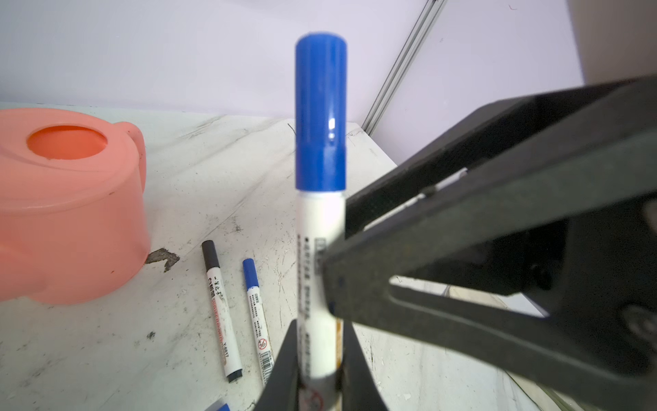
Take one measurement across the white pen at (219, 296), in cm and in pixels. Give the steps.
Physical size ≈ 13.6 cm
Edge pixels: (209, 240), (235, 380)
Size in the image = sqrt((235 - 209)^2 + (380 - 240)^2) = 142 px
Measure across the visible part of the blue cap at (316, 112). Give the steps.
Physical size ≈ 1.2 cm
Edge pixels: (295, 112), (345, 112)
Size in the image = 345 - 295 = 50 px
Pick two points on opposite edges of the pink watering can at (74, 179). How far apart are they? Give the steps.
Physical size ≈ 14.6 cm
Edge pixels: (74, 112), (74, 302)
Size in the image = 302 - 112 = 190 px
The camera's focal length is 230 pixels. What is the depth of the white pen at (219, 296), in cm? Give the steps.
Distance from the camera = focal length * physical size / size in the image = 230 * 13.6 / 142 = 22.0 cm
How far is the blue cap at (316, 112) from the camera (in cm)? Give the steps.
Distance from the camera = focal length * physical size / size in the image = 230 * 1.2 / 50 = 5.5 cm
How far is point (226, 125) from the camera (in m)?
0.45
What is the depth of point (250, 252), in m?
0.30
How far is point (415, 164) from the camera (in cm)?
7.5
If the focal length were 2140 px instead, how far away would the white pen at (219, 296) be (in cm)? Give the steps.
Distance from the camera = focal length * physical size / size in the image = 2140 * 13.6 / 142 = 205.0 cm
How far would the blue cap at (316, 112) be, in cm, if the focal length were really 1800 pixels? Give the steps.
Distance from the camera = focal length * physical size / size in the image = 1800 * 1.2 / 50 = 43.2 cm
